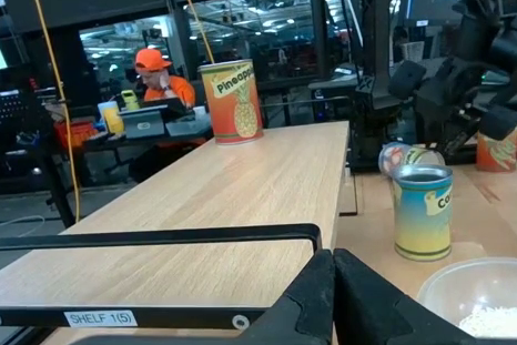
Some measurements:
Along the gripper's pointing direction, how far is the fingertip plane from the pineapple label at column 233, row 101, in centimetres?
about 36.7 cm
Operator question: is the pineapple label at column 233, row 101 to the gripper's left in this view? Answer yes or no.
yes
